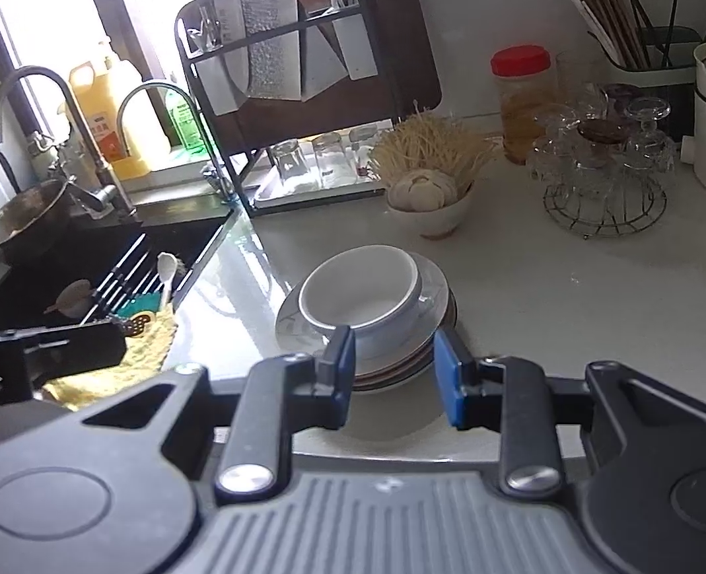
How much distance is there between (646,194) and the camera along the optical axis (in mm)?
560

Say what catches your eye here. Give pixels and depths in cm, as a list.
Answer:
- white bowl [361,294]: 53.6 cm

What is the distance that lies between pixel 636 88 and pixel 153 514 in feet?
2.240

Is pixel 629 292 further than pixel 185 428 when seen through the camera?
Yes

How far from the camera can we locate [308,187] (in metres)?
0.825

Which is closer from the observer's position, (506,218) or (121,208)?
(506,218)

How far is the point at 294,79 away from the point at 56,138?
37.95 inches

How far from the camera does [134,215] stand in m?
1.005

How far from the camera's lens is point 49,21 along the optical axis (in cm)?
99.5

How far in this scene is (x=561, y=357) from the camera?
1.445 feet

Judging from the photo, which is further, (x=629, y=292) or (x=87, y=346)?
(x=629, y=292)

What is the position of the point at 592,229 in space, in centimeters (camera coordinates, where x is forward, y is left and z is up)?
(55.4, -29.6, 6.5)

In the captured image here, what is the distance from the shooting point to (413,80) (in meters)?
0.697

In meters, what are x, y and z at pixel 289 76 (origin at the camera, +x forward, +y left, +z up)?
(0.661, 0.096, 0.302)

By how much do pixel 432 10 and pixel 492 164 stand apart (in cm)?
26.8

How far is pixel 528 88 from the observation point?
642 millimetres

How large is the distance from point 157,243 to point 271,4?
1.834 feet

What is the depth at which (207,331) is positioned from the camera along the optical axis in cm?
62.9
